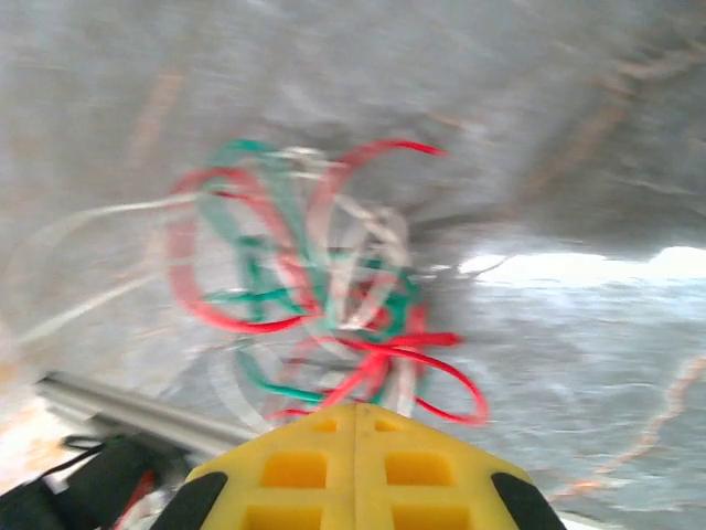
Let me know the depth of the spot at (x=386, y=405). (Unit: cm) Answer in JSON. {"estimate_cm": 17.3}
Tell me how far into the scene the spot at (x=177, y=186) sits, measured from the camera. (Unit: cm) Answer in JSON. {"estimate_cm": 20.1}
Work out which of the spot at (x=391, y=441) and the spot at (x=472, y=88) is closer to the camera. Answer in JSON. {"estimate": "spot at (x=391, y=441)"}
Distance of the spot at (x=466, y=94) from the lens (cm)? Answer in JSON. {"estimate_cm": 11.1}
What depth would a depth sensor at the camera report for the spot at (x=56, y=379) (cm)? Answer in JSON. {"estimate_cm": 53.2}
What distance is the spot at (x=106, y=242) from the camera at (cm)? Answer in JSON. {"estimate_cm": 27.4}
how far is the spot at (x=56, y=379) from the spot at (x=391, y=441) in real life
(Unit: cm) Answer in JSON. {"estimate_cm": 60.7}
